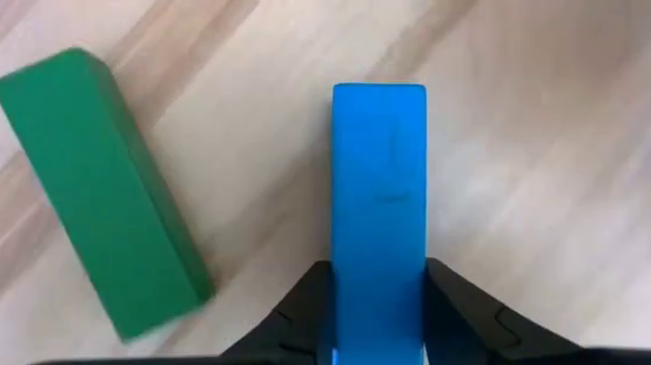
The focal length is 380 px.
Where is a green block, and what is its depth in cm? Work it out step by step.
Position in the image: (59, 95)
Opposite edges: (42, 61), (171, 318)
Size in pixels = √((171 - 42)² + (318 - 61)²) = 288 px
True size ≈ 7.1 cm
Distance from the camera = focal length × true size / size in pixels = 380 × 7.1 / 288 = 9.4 cm
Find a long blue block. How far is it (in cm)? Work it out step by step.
Position in the image: (377, 110)
Opposite edges: (331, 228), (424, 228)
Size in pixels = 424 - 331 = 93 px
True size ≈ 2.3 cm
Distance from the camera = focal length × true size / size in pixels = 380 × 2.3 / 93 = 9.4 cm
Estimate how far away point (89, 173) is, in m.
0.09
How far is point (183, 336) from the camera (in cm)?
11.0
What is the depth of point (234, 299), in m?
0.11
